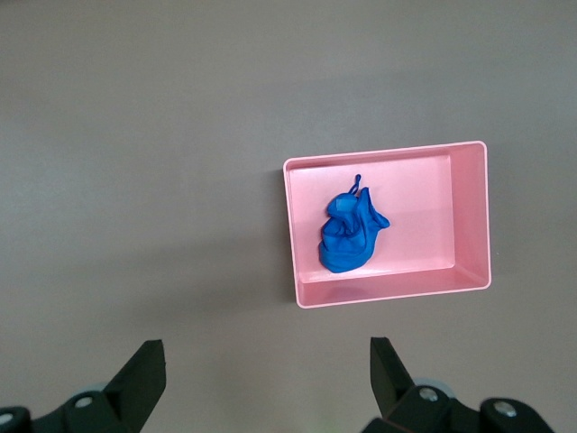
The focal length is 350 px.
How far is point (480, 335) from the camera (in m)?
0.676
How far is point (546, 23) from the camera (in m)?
0.608
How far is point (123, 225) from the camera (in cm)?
63.9
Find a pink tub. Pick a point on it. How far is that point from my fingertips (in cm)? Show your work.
Where the fingertips would meet: at (267, 345), depth ≈ 16.4 cm
Pink tub: at (429, 188), depth ≈ 64.1 cm
Ahead = object depth - fingertip depth = 64.1 - 16.4 = 47.7 cm
Right of the fingertips ≈ 26.6 cm
Down from the fingertips ≈ -11.3 cm
Straight-line distance = sqrt(ahead^2 + right^2 + down^2) = sqrt(47.7^2 + 26.6^2 + (-11.3)^2) = 55.8 cm
